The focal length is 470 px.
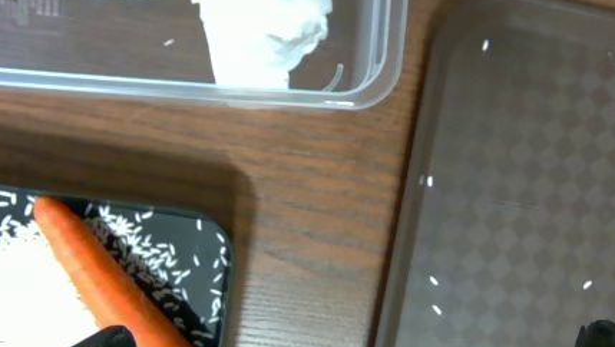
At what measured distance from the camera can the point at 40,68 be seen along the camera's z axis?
0.279 metres

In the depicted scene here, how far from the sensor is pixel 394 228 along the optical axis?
0.911ft

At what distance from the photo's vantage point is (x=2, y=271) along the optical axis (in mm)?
277

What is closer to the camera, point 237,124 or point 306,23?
point 306,23

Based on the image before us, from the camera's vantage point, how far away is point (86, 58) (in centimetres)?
27.8

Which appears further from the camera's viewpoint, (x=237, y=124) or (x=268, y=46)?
(x=237, y=124)

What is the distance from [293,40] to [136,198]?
12.7cm

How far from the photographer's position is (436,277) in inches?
10.79

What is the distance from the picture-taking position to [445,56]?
0.894 feet

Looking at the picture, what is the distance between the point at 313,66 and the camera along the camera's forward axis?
0.276 meters

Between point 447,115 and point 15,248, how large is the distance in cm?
25.8

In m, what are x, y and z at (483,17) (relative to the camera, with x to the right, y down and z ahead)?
(0.106, -0.094, 0.272)

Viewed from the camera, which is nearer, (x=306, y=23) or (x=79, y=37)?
(x=306, y=23)

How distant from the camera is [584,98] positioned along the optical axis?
0.271 meters

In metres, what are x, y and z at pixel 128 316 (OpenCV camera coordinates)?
(-0.093, 0.075, 0.254)

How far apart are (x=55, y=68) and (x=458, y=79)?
0.231m

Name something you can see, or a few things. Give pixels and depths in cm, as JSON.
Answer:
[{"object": "carrot", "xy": [119, 300], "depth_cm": 25.5}]

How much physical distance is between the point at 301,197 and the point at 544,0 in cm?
19.0
